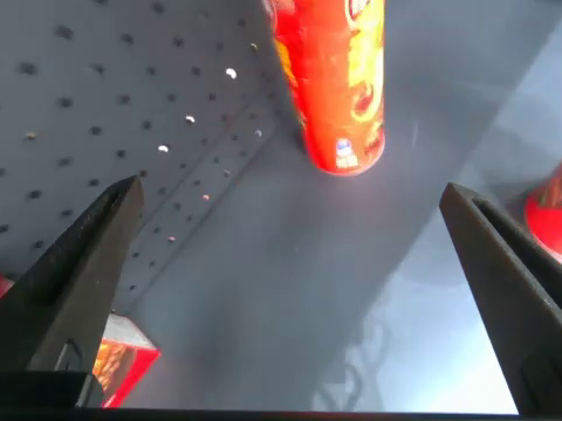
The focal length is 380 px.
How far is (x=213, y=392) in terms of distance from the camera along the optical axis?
267mm

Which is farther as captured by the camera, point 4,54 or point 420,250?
point 420,250

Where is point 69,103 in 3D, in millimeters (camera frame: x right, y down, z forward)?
(-113, -57, 198)

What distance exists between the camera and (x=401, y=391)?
24.3 centimetres

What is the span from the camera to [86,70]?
7.73 inches

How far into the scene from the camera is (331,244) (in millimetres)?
296

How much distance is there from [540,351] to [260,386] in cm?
21.3

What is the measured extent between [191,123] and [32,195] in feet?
0.371

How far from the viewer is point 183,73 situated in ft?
0.803

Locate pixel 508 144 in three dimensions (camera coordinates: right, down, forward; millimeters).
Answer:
(179, -52, 311)

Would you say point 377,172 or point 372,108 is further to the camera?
point 377,172

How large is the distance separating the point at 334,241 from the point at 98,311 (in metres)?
0.222

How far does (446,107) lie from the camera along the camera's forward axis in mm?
335

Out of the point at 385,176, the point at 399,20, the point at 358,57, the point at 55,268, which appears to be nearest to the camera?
the point at 55,268

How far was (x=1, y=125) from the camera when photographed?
0.180 m

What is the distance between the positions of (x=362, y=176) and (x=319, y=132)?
6.4 cm

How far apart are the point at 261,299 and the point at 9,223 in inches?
6.73

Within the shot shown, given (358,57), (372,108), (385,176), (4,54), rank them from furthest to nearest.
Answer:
(385,176)
(372,108)
(358,57)
(4,54)

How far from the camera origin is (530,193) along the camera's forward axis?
284 millimetres

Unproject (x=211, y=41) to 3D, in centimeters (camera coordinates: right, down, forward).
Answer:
(-4.6, -11.1, 25.0)

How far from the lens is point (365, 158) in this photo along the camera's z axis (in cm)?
30.5

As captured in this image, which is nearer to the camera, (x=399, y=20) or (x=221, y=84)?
(x=221, y=84)

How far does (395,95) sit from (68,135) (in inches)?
10.54
